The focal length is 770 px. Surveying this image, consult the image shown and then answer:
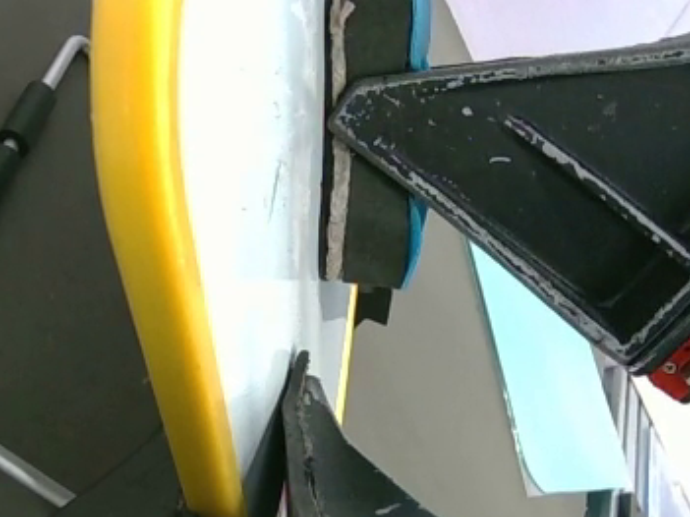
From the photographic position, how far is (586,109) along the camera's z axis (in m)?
0.163

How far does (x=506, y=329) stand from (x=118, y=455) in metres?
0.380

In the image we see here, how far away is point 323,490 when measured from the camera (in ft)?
0.301

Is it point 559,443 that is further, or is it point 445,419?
point 559,443

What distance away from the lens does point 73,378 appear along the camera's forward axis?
21.0 cm

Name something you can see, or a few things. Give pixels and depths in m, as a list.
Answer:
- eraser (378, 18): 0.169 m

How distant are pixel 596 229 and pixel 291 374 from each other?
73 millimetres

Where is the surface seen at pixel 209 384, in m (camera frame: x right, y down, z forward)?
(-0.015, 0.014, 0.081)

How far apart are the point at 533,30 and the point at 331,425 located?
71.0cm

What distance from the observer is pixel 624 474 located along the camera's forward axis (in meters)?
0.679

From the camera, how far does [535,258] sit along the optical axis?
171 millimetres

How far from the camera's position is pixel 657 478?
31.11 inches

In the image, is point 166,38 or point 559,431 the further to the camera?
point 559,431

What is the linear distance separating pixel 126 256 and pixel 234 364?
2.5 cm

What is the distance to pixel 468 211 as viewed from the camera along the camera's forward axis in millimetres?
171

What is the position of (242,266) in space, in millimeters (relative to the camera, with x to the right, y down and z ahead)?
(-13, 1, 96)

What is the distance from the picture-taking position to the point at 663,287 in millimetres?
161

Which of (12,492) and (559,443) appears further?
(559,443)
